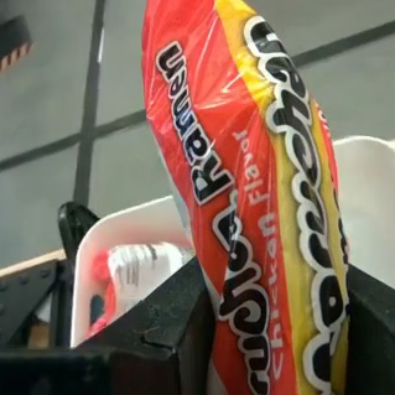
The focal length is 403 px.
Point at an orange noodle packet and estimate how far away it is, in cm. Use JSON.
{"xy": [255, 218], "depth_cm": 7.6}
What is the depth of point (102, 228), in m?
0.25
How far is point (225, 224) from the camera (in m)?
0.08
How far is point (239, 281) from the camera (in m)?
0.08
